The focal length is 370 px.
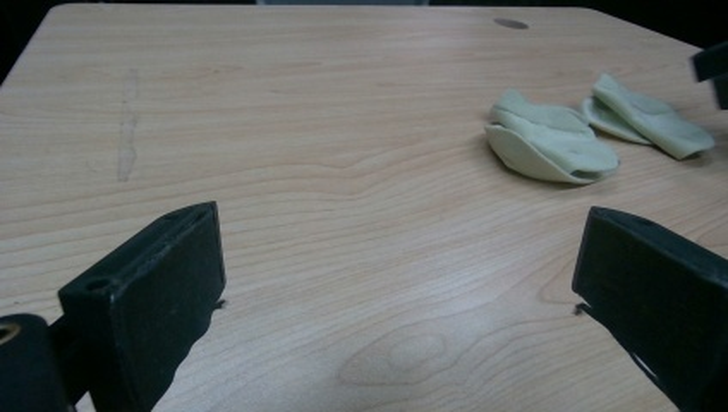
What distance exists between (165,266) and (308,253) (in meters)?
0.110

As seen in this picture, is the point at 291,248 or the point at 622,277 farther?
the point at 291,248

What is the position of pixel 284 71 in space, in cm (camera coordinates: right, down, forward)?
(-7.1, -12.0, 33.1)

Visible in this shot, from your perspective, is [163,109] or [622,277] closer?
[622,277]

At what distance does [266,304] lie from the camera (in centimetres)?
15.3

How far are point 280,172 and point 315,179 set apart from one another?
21mm

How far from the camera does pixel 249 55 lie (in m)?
0.350

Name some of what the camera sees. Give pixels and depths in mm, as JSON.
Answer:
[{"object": "wooden table", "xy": [301, 129], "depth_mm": 258}]

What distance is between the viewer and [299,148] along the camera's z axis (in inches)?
9.49

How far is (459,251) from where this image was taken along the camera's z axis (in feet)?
0.610

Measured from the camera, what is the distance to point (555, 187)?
23.6 cm

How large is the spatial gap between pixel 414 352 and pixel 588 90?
34.8cm

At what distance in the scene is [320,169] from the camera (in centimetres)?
22.6

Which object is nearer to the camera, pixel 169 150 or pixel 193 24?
pixel 169 150

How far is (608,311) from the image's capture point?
0.082 m

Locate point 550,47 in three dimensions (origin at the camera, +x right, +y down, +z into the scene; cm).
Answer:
(23.5, -20.1, 46.7)

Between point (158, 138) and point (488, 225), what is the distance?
20.7 centimetres

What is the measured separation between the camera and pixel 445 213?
0.207 meters
